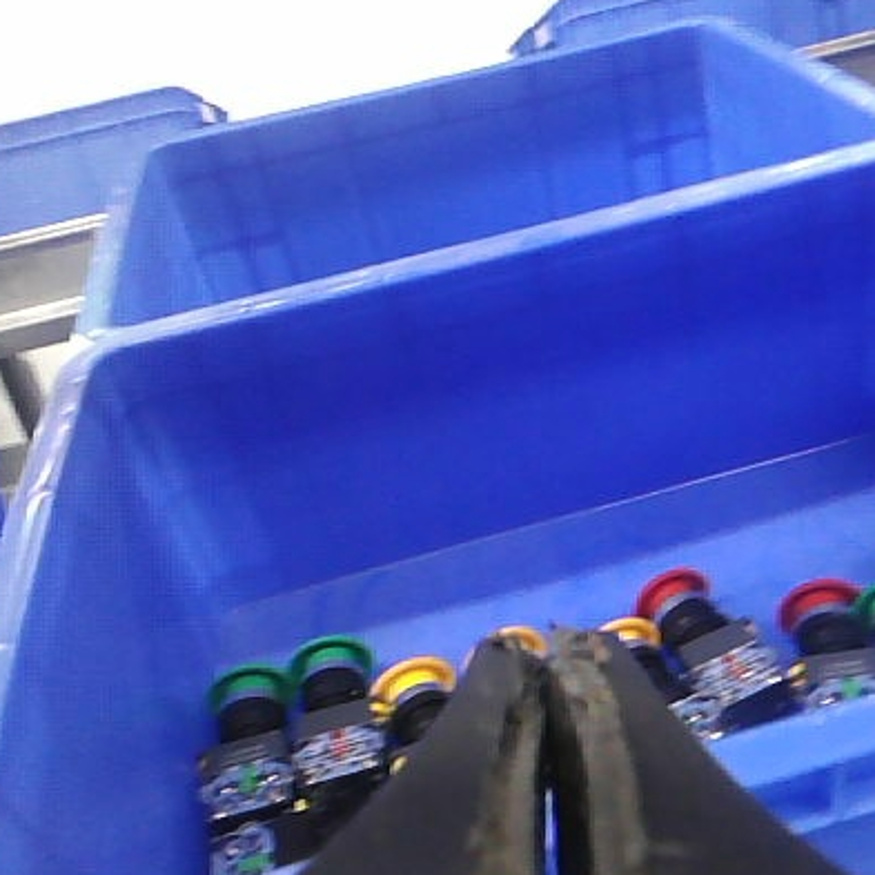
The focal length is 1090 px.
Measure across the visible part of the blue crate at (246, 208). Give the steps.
Real span ≈ 43.1 cm
Edges: (101, 243), (838, 74)
Apparent span = √((838 − 101)² + (243 − 74)²) = 756 px
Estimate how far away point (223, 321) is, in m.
0.487
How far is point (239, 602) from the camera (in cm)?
56.5
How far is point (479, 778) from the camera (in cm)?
8.9
